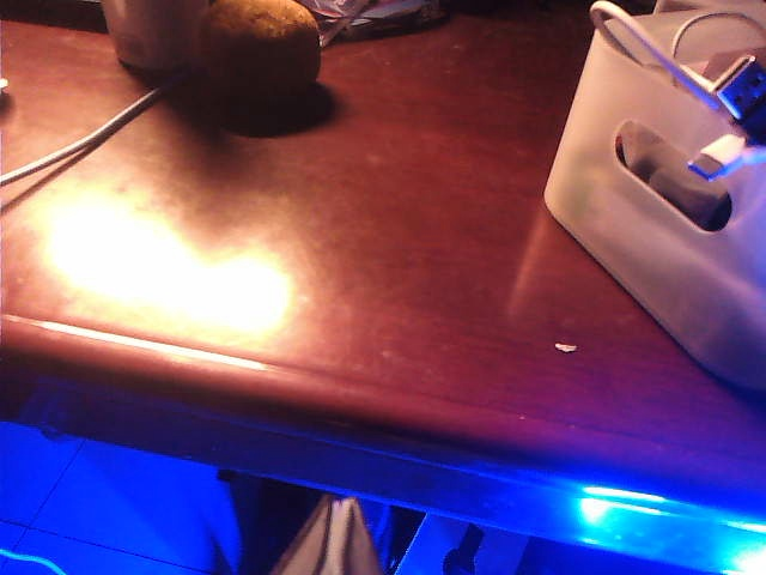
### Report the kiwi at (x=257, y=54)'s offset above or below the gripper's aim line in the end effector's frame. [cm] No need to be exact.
5 up

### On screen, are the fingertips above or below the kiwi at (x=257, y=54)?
below

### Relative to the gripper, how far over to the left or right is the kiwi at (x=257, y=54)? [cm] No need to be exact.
7 left

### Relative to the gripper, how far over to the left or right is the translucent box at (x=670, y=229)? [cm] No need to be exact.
11 right

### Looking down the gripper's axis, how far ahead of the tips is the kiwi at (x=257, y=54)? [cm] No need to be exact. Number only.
27

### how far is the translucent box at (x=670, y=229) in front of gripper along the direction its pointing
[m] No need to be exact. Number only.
0.13

